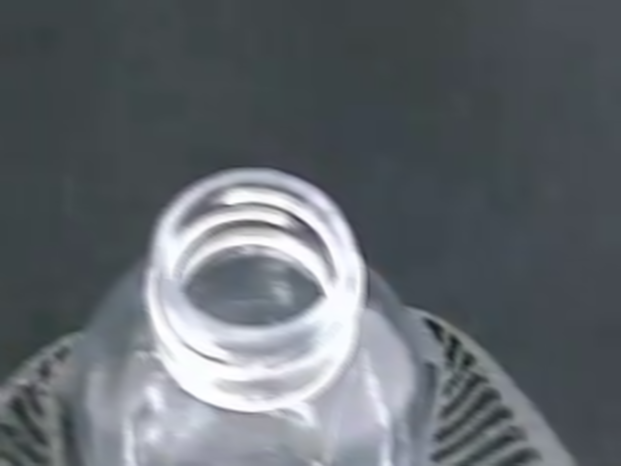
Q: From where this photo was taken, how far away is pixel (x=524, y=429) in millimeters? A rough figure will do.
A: 107 millimetres
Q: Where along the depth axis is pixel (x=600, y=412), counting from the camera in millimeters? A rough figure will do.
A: 263 millimetres
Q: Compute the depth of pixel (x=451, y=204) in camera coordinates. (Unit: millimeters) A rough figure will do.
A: 275 millimetres
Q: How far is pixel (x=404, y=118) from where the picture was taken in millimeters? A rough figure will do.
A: 282 millimetres
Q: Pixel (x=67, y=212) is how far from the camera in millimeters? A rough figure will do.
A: 246 millimetres
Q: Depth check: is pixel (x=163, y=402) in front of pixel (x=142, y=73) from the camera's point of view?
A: Yes
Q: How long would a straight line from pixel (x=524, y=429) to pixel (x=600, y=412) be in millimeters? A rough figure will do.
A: 170 millimetres
